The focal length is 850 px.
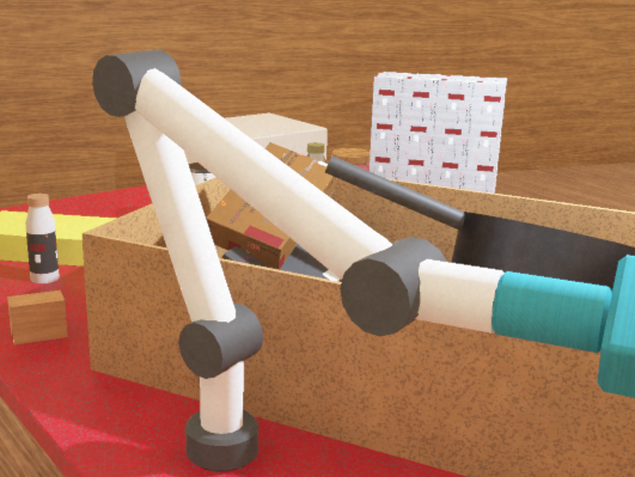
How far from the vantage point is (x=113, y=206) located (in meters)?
1.621

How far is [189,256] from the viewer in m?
0.764

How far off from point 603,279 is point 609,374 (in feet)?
1.382

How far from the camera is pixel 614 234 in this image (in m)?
1.083

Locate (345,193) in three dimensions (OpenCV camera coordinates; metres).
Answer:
(0.039, -0.065, 1.223)

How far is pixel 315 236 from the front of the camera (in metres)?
0.611

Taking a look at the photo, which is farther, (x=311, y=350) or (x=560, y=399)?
(x=311, y=350)

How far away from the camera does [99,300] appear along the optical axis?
94.8 centimetres

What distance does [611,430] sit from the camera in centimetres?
73.8

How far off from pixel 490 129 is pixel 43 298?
26.88 inches

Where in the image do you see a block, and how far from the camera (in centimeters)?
(37, 317), 104.2 centimeters

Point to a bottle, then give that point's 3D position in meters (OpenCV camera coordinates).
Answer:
(41,240), at (-0.402, 0.003, 1.215)

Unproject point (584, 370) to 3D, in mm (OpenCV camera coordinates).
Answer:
(227, 112, 733)

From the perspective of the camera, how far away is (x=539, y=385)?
754 millimetres

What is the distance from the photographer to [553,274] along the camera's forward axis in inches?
35.53

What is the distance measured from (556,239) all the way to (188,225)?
1.285ft

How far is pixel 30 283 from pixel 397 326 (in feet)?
2.696
